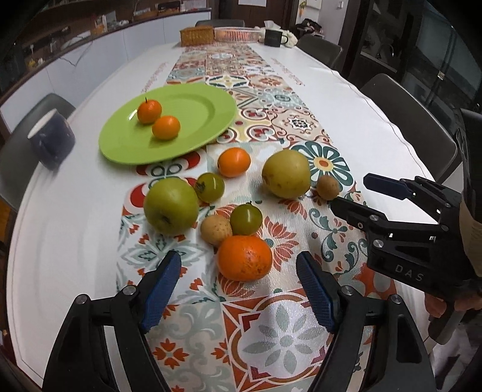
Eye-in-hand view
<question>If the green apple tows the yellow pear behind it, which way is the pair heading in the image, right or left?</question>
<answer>left</answer>
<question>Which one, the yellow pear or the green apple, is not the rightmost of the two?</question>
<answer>the green apple</answer>
